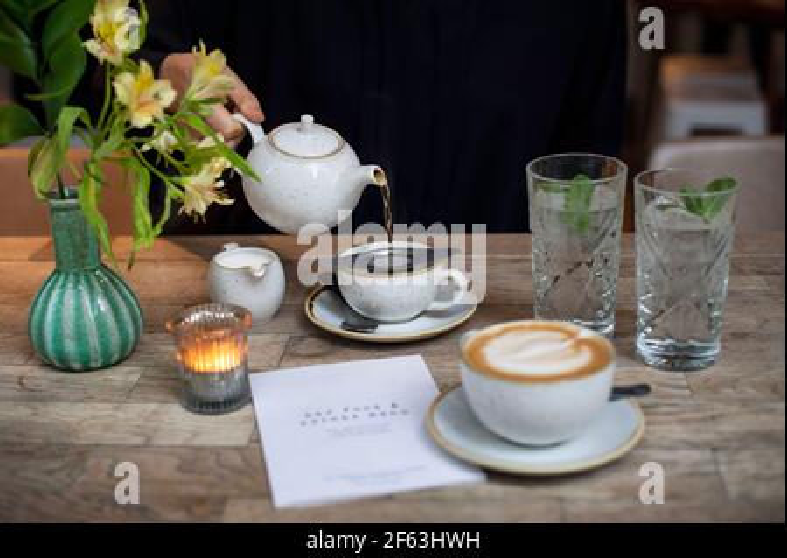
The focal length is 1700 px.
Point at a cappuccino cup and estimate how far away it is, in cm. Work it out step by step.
Pixel: (537, 378)
Opposite edges: (462, 376), (612, 382)
Span in the image = √((612 − 462)² + (382 − 376)²) = 150 px
Physical span ≈ 10.6 cm
Depth = focal length × physical span / span in the image = 1700 × 10.6 / 150 = 120.1 cm
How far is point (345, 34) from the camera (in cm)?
187.4
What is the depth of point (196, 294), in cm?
154.8
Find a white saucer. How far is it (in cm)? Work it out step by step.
Pixel: (527, 459)
Opposite edges: (429, 432), (637, 441)
Span in the image = √((637 − 429)² + (441 − 432)²) = 208 px
Physical span ≈ 15.0 cm
Depth = focal length × physical span / span in the image = 1700 × 15.0 / 208 = 122.6 cm
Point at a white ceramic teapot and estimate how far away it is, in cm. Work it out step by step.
Pixel: (303, 175)
Opposite edges: (249, 163), (382, 184)
Span in the image = √((382 − 249)² + (184 − 163)²) = 135 px
Physical span ≈ 11.6 cm
Depth = focal length × physical span / span in the image = 1700 × 11.6 / 135 = 146.1 cm
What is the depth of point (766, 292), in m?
1.502
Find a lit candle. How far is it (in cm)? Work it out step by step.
Pixel: (212, 357)
Opposite edges: (208, 305), (215, 411)
Span in the image = √((215 − 208)² + (411 − 305)²) = 106 px
Physical span ≈ 8.3 cm
Depth = focal length × physical span / span in the image = 1700 × 8.3 / 106 = 133.1 cm
